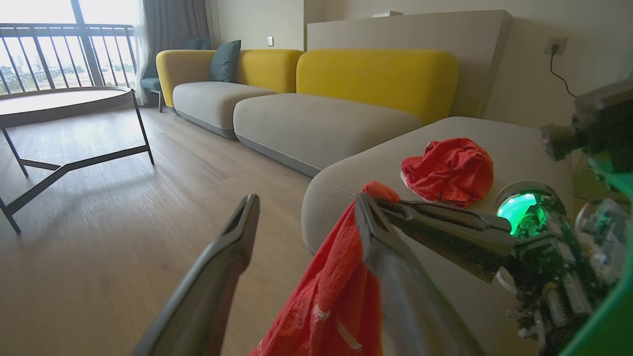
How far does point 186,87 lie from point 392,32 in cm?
176.3

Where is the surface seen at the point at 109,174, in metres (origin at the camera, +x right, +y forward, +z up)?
(-1.156, 1.334, -0.027)

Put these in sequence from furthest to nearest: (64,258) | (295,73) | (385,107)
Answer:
(295,73) → (385,107) → (64,258)

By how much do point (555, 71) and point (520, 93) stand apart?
0.180m

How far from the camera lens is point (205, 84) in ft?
6.946

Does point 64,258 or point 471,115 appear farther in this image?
point 471,115

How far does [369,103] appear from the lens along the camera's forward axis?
57.95 inches

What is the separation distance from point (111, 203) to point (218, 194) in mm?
478

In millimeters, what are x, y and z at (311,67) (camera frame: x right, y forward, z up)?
(-17, 1727, 737)

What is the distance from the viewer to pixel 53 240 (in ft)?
2.849

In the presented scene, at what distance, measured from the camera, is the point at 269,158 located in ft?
5.073

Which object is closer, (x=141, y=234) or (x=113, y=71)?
(x=141, y=234)

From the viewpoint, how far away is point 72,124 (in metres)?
2.170

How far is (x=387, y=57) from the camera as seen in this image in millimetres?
1346

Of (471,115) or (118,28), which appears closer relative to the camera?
(471,115)

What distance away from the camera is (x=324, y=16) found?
2.117 meters

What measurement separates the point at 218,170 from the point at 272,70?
103.4cm

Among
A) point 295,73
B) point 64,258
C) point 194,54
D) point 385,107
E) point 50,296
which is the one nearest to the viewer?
point 50,296

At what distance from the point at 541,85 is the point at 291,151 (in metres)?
1.429

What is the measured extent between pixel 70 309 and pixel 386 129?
1.213 meters

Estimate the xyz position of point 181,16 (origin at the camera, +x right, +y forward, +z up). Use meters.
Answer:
(-1.576, 2.819, 1.832)

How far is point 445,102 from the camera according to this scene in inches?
52.01

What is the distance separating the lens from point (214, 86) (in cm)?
200.9
